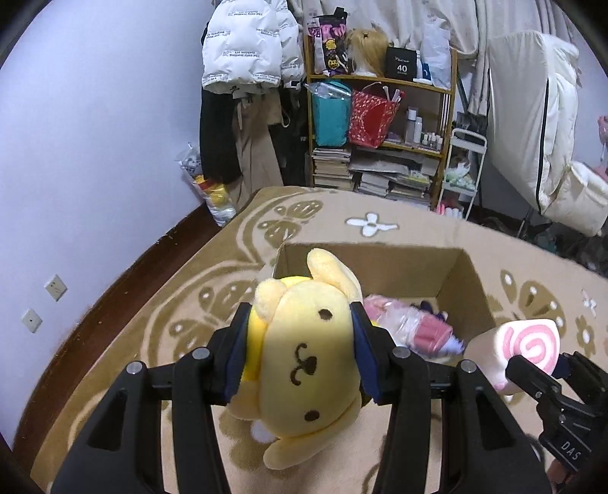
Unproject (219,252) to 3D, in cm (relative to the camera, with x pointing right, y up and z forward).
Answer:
(-16.7, -1.0, 46.3)

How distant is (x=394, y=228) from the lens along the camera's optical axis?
1.571 ft

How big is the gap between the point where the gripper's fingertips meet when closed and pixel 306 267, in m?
0.171

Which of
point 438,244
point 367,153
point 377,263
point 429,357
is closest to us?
point 429,357

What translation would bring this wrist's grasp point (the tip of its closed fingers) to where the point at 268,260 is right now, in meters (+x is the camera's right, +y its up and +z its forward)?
(-0.060, 0.012, 0.304)

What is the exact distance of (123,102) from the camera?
0.649 metres

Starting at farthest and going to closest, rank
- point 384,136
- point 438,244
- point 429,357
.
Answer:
point 384,136
point 438,244
point 429,357

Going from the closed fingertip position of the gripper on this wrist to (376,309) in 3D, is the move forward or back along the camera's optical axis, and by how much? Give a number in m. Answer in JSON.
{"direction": "forward", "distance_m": 0.160}

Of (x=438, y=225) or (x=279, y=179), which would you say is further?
(x=279, y=179)

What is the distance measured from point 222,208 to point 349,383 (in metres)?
1.230

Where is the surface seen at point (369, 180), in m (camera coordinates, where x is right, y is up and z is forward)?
(0.361, 0.353, 1.156)

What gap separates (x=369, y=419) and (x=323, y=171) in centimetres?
112.7

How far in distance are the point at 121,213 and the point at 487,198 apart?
205.9 centimetres

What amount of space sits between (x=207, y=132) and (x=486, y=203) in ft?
5.523

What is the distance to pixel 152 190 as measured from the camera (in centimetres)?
96.4

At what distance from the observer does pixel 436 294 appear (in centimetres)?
32.3

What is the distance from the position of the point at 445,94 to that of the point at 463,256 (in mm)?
1044

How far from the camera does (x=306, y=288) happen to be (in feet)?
0.369

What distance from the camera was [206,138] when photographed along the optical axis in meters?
0.948

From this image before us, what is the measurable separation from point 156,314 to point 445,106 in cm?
143.0

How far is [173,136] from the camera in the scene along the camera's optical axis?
958 millimetres

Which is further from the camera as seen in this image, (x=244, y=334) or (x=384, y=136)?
(x=384, y=136)

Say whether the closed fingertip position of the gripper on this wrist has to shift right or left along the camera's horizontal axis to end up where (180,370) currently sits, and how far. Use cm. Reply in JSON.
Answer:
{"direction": "left", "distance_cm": 3.9}

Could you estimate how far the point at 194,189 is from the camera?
122.1 cm

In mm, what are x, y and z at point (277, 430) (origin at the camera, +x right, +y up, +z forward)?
(-11, -85, 85)

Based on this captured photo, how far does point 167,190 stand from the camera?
1.042m

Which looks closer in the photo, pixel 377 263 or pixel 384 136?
pixel 377 263
